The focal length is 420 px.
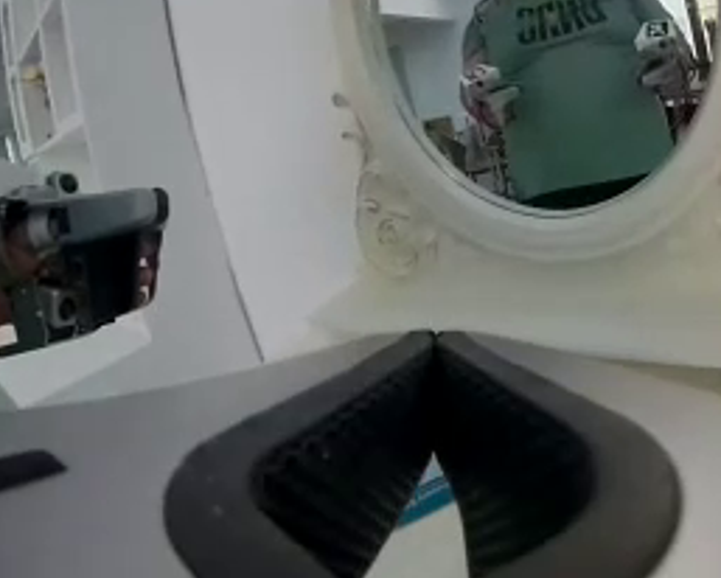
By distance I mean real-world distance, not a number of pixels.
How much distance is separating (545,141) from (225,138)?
0.712 meters

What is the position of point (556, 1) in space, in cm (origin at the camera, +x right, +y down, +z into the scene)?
(23.2, -32.7, 38.0)

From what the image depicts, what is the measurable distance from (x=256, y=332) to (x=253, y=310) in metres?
0.074

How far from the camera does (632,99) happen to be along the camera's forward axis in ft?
1.260

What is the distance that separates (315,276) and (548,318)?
0.518 meters

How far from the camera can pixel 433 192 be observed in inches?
22.43

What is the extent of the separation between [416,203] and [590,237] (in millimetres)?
250

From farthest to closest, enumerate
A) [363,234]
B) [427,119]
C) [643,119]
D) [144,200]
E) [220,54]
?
[220,54], [363,234], [427,119], [643,119], [144,200]

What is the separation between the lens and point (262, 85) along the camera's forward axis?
0.755 metres

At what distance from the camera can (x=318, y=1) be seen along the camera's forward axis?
0.578m

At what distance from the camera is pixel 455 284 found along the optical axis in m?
0.635

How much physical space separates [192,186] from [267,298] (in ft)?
1.075

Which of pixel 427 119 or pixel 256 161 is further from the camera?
pixel 256 161

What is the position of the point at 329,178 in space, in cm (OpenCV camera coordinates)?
(-5.8, -19.4, 74.8)

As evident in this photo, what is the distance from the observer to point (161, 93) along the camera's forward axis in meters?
0.905

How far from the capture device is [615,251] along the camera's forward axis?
17.80 inches

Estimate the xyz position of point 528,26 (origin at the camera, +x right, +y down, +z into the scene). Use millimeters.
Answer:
(205, -310, 417)

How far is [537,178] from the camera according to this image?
0.507 meters

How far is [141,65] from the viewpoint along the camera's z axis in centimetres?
85.5

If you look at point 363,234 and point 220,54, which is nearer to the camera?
point 363,234

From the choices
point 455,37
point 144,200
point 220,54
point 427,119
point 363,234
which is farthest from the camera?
point 220,54

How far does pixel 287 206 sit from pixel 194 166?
0.320m
